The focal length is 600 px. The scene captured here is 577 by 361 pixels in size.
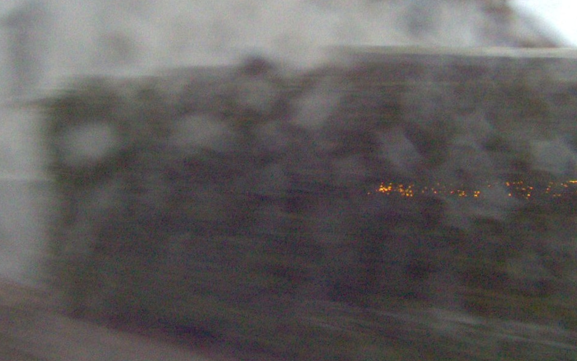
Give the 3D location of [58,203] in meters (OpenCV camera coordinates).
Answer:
(-2.01, 0.19, 5.13)

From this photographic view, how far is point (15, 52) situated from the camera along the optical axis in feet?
26.7

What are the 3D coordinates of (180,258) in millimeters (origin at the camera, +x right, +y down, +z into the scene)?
(-838, 579, 4572)

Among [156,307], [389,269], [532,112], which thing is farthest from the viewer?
[156,307]

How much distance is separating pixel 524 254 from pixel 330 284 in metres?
1.22

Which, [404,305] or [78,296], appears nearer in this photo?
[404,305]

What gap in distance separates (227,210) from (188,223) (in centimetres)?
33

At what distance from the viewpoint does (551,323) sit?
3424 mm

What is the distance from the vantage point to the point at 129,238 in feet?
16.2

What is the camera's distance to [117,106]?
484 centimetres

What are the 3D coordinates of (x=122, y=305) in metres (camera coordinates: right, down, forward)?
(-1.33, 0.95, 4.66)

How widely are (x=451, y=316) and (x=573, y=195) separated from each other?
0.96 meters

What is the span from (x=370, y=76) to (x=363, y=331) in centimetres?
160

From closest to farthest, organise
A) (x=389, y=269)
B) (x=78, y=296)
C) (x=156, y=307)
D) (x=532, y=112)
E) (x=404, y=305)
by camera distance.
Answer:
(x=532, y=112) → (x=404, y=305) → (x=389, y=269) → (x=156, y=307) → (x=78, y=296)

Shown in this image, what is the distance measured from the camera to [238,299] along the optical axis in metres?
4.30

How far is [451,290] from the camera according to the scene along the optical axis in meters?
3.77

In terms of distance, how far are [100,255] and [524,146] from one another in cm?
332

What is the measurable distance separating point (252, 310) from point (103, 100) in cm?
208

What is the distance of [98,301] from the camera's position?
189 inches

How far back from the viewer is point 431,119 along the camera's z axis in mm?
3645

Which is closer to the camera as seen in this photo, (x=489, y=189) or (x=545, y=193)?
(x=545, y=193)

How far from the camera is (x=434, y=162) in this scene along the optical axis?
3.79m
